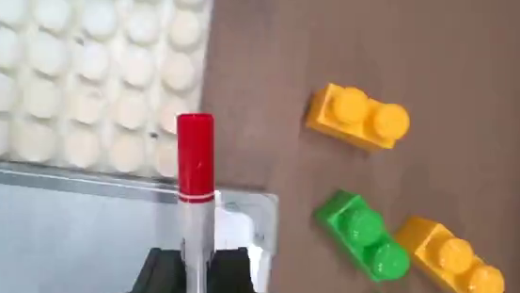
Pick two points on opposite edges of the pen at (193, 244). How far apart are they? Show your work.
Actual size ≈ 1.2 cm
Endpoints: (182, 244), (213, 244)
Size in pixels = 213 - 182 = 31 px
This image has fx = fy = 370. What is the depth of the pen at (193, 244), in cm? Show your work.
Distance from the camera = focal length * actual size / size in pixels = 370 * 1.2 / 31 = 14.3 cm
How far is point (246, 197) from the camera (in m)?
0.266
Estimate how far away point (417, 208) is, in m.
0.312
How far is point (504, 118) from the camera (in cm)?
32.0
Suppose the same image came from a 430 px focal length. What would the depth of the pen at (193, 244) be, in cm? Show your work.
Distance from the camera = focal length * actual size / size in pixels = 430 * 1.2 / 31 = 16.6 cm
